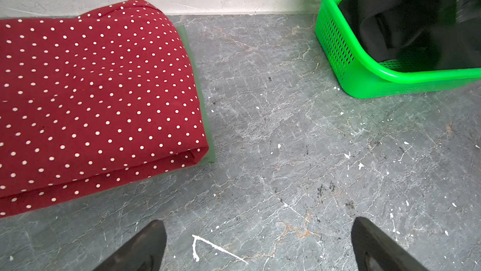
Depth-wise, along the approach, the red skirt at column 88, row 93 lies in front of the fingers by 13.2 cm.
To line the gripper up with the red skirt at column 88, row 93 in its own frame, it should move 18.0 cm to the left and 2.3 cm up.
